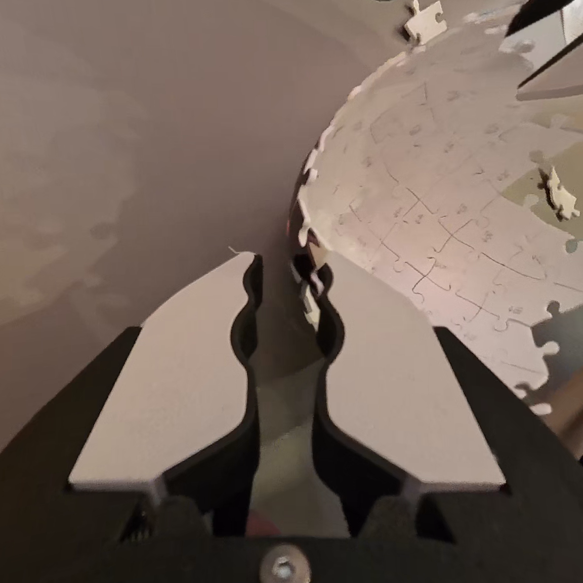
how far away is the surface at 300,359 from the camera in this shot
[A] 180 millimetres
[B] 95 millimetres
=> A
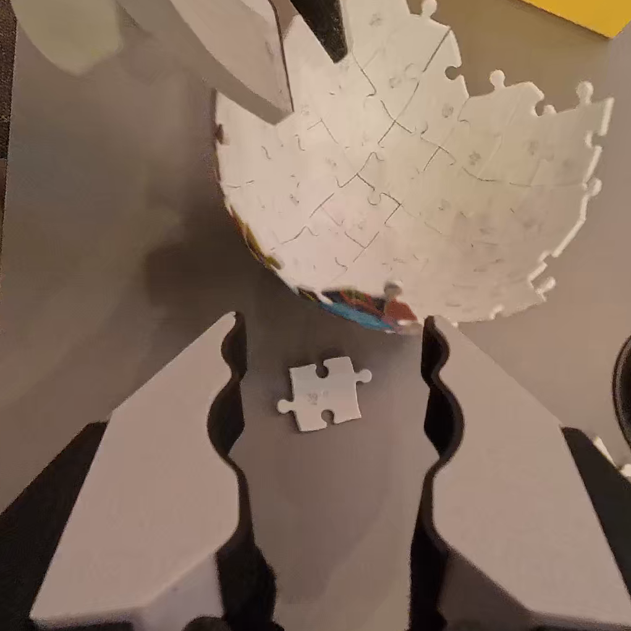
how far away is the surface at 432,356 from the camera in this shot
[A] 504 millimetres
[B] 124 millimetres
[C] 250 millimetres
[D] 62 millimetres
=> B
